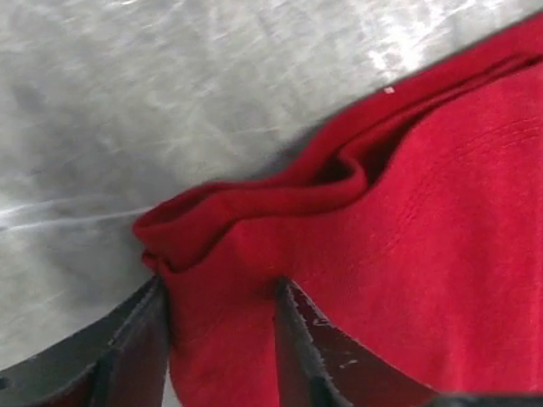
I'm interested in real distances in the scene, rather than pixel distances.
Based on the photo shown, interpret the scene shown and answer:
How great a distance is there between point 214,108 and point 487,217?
0.10 meters

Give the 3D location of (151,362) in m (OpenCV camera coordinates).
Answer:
(-0.019, 0.025, 0.085)

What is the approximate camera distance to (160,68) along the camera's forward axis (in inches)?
5.07

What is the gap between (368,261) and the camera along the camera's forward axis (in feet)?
0.55

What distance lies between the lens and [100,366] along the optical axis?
0.08m

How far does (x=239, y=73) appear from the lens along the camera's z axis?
13.7cm

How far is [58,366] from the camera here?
8.1cm

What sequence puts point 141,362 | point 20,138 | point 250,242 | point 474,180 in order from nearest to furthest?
point 141,362 < point 20,138 < point 250,242 < point 474,180

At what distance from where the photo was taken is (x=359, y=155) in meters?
0.15

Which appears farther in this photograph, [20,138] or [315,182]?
[315,182]

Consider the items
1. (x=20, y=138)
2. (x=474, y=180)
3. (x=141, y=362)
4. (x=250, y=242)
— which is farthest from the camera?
(x=474, y=180)

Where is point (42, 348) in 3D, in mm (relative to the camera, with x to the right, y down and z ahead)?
(-63, 40, 143)

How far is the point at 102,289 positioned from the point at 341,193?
2.78 inches

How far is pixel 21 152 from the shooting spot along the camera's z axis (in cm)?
12.3

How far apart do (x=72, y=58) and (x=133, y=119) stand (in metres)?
0.02

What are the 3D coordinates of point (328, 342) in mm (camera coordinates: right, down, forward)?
(10, 25, 97)

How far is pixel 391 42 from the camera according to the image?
150mm

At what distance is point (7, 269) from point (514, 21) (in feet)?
0.52

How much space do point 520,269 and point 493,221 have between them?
26 millimetres

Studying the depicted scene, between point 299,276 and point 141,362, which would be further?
point 299,276

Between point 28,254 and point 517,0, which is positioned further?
point 517,0

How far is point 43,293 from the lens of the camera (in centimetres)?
13.7

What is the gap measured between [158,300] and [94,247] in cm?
2.8
